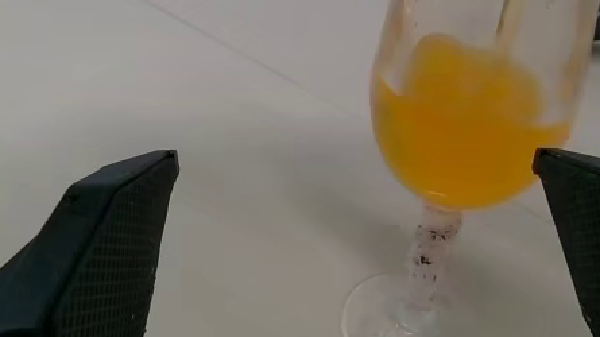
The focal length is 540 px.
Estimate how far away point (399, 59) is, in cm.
16.7
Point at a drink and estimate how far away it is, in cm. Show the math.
Pixel: (461, 131)
Endpoints: (392, 169), (531, 73)
Apparent span = sqrt((531 - 392)^2 + (169 - 73)^2) = 169 px
Physical span ≈ 5.5 cm
Distance from the camera = focal length * physical span / apparent span = 540 * 5.5 / 169 = 17.6 cm
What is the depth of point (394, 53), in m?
0.169
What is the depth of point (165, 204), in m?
0.096
